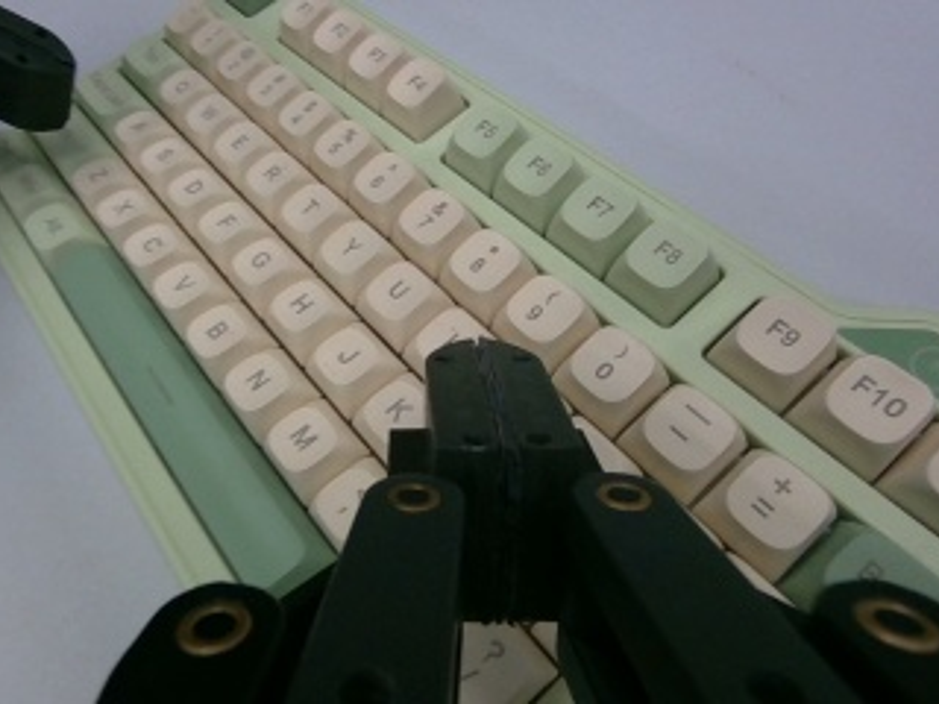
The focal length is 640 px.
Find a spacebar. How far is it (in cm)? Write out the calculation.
Pixel: (274, 547)
Edges: (151, 438), (216, 393)
Size in the image = √((216 − 151)² + (438 − 393)²) = 79 px
Physical size ≈ 1.7 cm
Depth = focal length × physical size / size in the image = 640 × 1.7 / 79 = 13.8 cm
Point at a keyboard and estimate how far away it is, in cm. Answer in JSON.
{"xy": [294, 212], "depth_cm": 16.8}
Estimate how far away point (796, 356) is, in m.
0.121
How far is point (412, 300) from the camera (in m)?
0.148
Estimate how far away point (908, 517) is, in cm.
11.2
